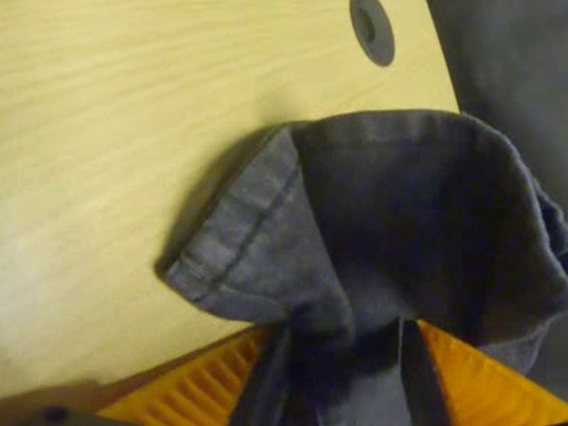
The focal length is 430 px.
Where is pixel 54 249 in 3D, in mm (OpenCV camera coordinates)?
(-67, 15, 112)

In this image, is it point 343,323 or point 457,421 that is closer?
point 457,421

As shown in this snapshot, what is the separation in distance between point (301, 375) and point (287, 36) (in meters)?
0.18

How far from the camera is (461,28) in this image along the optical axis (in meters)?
0.56

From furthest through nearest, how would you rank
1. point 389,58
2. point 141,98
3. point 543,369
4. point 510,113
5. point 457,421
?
1. point 543,369
2. point 510,113
3. point 389,58
4. point 141,98
5. point 457,421

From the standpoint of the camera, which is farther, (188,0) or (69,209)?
(188,0)

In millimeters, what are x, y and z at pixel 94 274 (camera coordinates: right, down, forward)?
(-58, 23, 121)

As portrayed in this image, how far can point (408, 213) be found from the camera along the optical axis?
161mm

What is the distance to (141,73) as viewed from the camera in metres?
0.14

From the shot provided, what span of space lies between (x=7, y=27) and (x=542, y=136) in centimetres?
68.1

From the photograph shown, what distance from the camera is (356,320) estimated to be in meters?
0.17

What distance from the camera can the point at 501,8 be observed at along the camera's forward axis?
20.26 inches

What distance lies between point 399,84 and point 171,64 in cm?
22.2

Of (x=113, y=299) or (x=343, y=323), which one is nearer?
(x=113, y=299)

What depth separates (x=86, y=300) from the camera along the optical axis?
0.12 meters

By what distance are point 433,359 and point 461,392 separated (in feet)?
0.07

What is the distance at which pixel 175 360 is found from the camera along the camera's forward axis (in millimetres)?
137

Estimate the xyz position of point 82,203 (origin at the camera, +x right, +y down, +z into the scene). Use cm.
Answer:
(-6.2, -0.1, 12.0)

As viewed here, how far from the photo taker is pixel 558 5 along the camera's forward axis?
0.46 metres

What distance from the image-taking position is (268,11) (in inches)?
7.56

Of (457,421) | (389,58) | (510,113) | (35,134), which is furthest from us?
(510,113)

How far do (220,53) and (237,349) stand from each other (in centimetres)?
13.2

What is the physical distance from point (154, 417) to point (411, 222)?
0.12 metres
